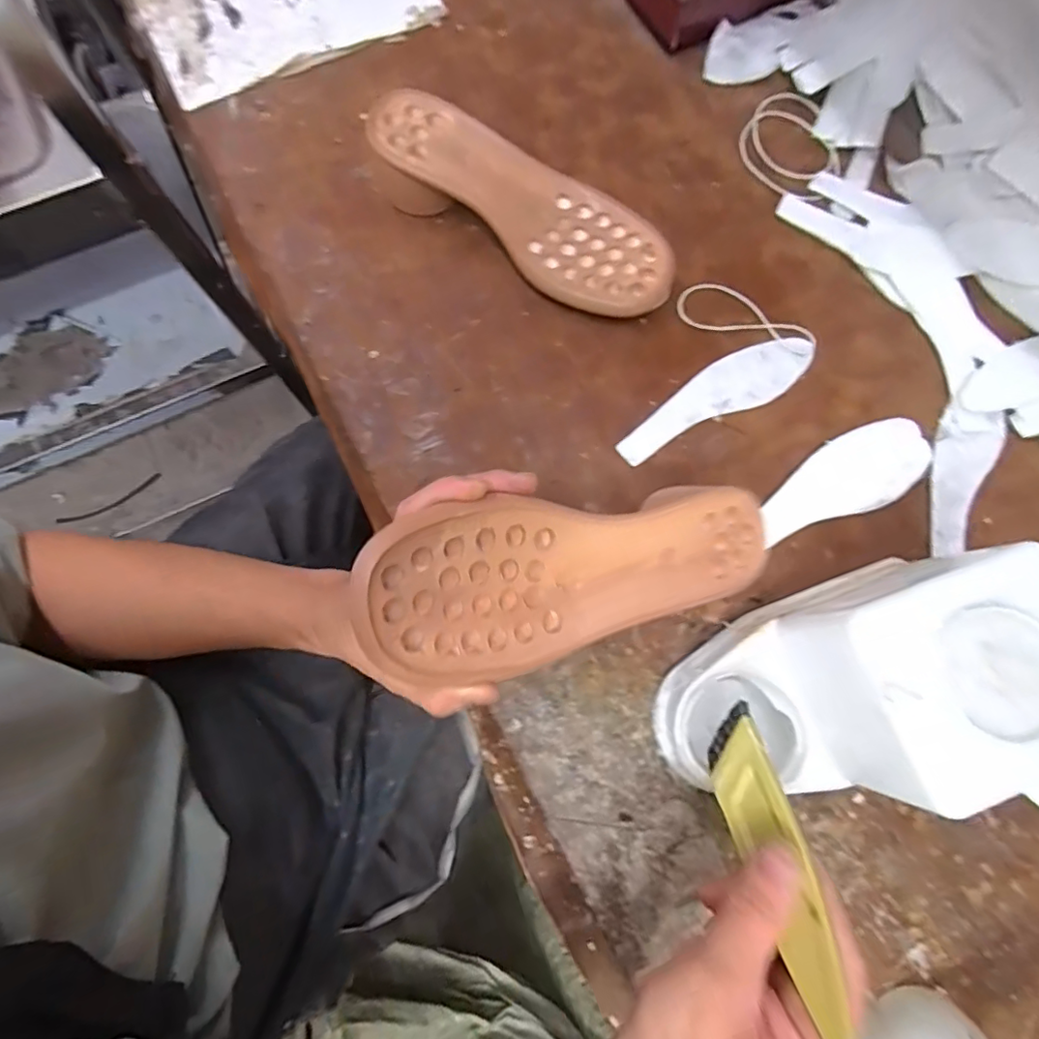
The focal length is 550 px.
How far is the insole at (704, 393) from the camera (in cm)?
40.8
